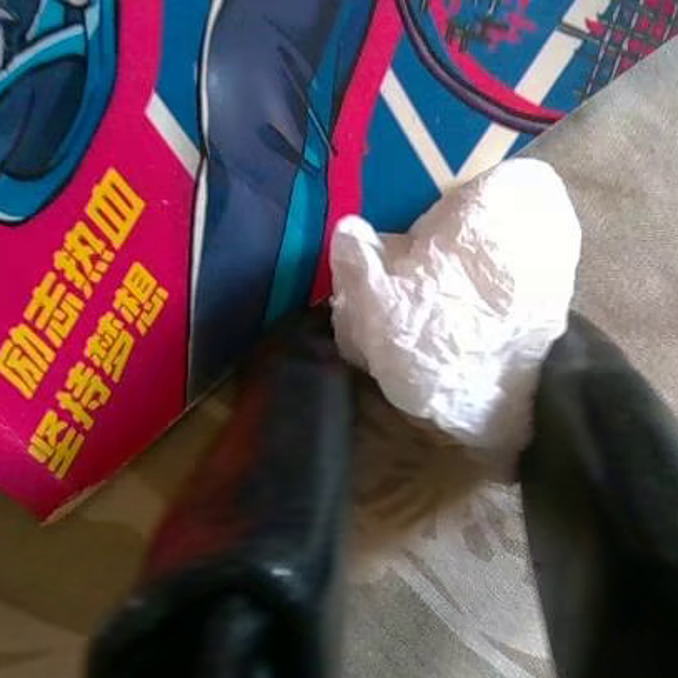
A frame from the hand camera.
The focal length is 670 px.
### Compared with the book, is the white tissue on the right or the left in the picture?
right

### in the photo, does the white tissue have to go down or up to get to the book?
up

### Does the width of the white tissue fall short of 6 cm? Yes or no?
yes

